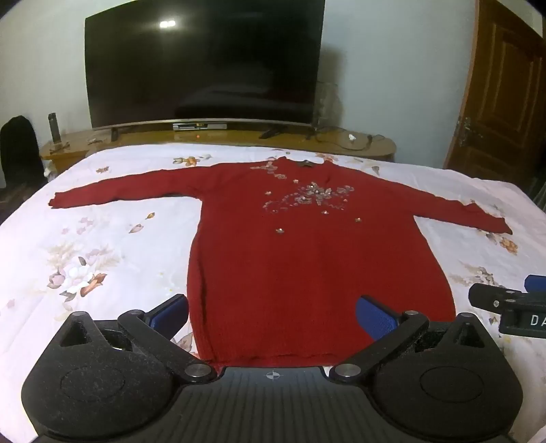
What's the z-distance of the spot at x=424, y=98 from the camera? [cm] 118.4 centimetres
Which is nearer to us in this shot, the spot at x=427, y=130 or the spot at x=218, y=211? the spot at x=218, y=211
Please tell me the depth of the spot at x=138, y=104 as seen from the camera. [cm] 104.7 centimetres
